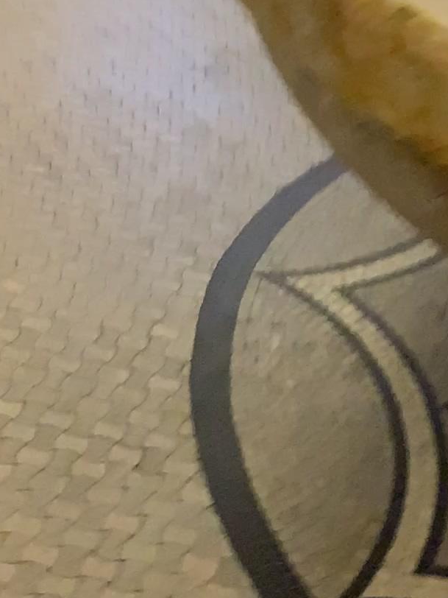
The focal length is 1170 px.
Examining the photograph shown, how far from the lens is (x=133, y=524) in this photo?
149 centimetres

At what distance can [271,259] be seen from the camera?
1964mm

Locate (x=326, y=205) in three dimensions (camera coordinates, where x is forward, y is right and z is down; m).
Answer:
(2.08, 0.18, -0.17)

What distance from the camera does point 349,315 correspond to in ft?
6.06

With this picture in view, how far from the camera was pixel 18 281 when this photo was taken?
190 cm

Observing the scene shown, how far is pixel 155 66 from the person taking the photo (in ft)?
8.29

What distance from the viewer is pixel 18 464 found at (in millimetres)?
1578

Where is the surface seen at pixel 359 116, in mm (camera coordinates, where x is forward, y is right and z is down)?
(996, 116, -155)

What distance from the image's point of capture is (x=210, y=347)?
1775 millimetres

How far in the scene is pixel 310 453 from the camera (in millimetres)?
1595

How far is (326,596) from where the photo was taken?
4.57 feet
